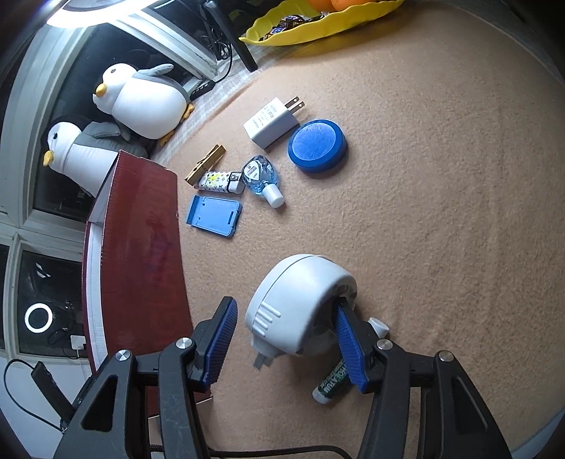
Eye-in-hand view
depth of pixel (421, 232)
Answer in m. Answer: 0.125
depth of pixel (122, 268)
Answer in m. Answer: 0.170
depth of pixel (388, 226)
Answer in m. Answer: 0.138
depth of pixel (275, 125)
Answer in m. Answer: 0.184
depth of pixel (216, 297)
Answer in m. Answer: 0.206
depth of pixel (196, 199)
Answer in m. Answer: 0.243
